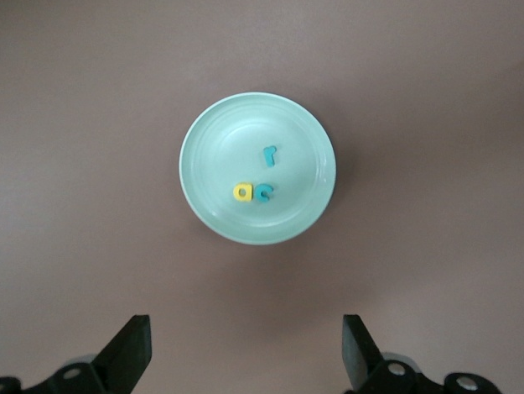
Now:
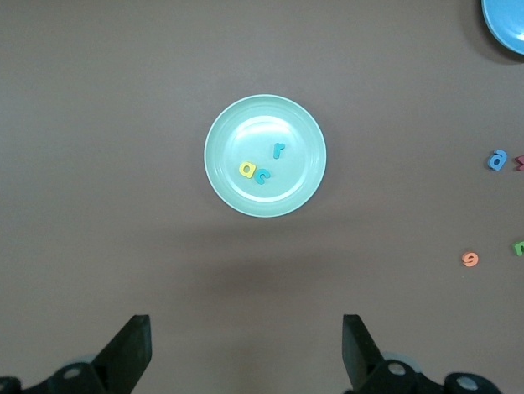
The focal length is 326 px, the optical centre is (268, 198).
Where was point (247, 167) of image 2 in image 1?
[242, 190]
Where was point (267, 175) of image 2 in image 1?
[269, 190]
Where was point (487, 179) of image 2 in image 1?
out of view
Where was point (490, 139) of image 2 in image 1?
out of view
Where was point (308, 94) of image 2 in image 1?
[283, 70]
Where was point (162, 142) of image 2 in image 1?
[136, 193]
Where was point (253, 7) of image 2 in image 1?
out of view
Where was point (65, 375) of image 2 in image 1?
on the gripper
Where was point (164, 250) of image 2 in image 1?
[189, 301]
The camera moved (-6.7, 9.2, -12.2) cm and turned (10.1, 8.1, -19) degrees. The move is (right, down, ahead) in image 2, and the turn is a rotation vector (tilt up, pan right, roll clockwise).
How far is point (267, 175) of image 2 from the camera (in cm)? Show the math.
Match in image 1: (269, 190)
Lens distortion: small
Corrected for the turn = (269, 190) rotated by (-10.1, -8.1, 19) degrees = (216, 240)
Shift in y = 240 - 175 = 65 px
Pixels from centre = 240 - 198 = 42 px
Depth = (focal length · move down - pixels from centre · move ahead) / shift = (326 · 9.2 - 42 · (-12.2)) / 65 = (2999.2 - (-512.4)) / 65 = 3511.6 / 65 = 54.0 cm
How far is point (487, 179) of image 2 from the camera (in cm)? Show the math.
Match in image 1: out of view, so can't triangulate
Depth ≈ 56.8 cm
